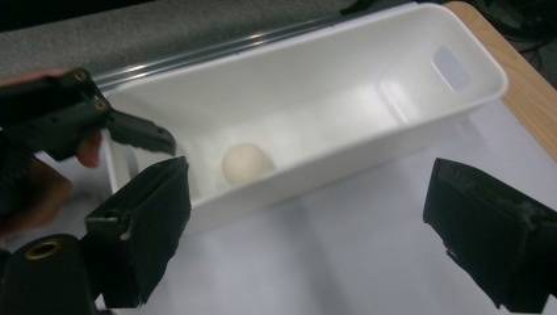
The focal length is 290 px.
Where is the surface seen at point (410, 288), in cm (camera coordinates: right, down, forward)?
(11.1, 11.0, 23.8)

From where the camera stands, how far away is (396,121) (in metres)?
0.297

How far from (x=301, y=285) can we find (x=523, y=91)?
35.6 centimetres

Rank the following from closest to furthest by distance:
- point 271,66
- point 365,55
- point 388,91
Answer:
1. point 271,66
2. point 365,55
3. point 388,91

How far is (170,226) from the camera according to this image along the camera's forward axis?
0.257 feet

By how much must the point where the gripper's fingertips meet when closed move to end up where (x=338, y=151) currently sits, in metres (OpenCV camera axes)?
(0.029, -0.010, 0.067)

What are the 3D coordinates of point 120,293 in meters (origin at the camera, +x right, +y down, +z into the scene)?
(-0.036, 0.032, 0.065)

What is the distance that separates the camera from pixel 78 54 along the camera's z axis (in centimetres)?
120.1

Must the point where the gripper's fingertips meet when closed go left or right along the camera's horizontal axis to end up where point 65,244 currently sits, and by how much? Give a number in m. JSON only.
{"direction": "left", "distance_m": 0.053}

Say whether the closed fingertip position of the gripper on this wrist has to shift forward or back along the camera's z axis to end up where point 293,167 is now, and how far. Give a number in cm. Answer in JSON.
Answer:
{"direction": "forward", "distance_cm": 6.0}

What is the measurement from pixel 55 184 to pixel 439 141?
13.36 inches

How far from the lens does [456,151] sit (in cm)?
29.0

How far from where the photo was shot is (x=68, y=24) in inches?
48.65

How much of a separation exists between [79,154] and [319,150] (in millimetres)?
198

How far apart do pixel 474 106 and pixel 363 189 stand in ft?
0.369

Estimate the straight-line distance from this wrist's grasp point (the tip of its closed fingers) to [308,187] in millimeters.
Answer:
130

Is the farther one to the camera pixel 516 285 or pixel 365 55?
pixel 365 55

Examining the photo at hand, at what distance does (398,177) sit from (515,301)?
221mm

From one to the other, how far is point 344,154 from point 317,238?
9.5cm

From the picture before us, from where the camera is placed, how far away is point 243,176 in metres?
0.272

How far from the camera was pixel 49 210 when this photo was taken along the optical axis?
201 millimetres

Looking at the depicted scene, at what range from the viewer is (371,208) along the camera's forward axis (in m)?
0.264

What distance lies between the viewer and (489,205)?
67 mm

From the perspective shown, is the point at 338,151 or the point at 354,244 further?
the point at 354,244

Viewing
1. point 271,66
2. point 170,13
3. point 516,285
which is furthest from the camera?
point 170,13

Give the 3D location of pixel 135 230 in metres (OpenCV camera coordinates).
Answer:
(-0.032, 0.016, 0.063)

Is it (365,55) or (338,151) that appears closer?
(338,151)
